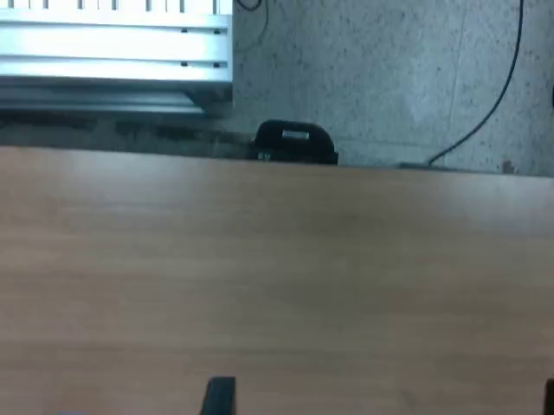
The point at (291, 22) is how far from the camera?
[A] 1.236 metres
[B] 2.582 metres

[A]

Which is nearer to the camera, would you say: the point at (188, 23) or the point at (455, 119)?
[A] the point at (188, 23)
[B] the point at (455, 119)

[A]

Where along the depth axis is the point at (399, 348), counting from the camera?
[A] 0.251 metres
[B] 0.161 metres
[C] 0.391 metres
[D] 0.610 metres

[D]

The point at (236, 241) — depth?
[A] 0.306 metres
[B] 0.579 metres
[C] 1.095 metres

[B]

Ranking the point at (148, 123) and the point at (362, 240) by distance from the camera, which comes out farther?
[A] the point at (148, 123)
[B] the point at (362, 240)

[A]

